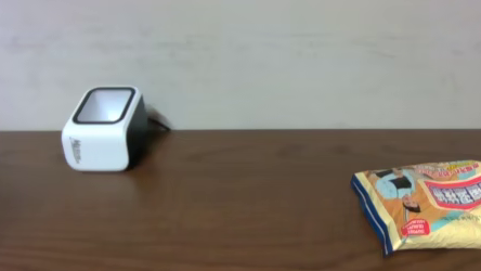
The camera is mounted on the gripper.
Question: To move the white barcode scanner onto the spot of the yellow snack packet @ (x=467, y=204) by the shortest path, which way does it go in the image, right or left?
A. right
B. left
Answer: A

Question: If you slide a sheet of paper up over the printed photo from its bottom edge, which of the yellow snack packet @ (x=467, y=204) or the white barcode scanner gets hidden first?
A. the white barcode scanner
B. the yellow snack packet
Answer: B

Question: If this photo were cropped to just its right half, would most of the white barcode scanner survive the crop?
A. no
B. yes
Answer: A

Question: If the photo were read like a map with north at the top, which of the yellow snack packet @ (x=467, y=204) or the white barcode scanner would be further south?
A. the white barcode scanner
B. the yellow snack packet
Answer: B

